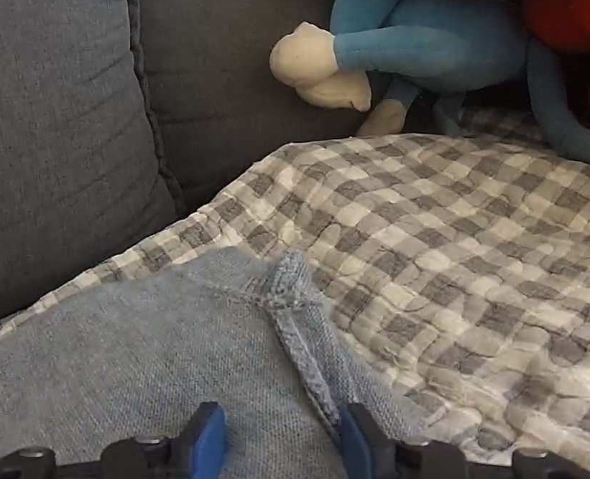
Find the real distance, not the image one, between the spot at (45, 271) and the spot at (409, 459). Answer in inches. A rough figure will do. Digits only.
13
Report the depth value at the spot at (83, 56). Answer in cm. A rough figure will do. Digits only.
37
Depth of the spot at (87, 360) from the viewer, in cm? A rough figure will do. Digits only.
18
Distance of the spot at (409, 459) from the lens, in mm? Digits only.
91
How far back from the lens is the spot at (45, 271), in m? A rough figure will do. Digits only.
0.35
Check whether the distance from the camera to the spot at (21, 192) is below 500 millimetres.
yep
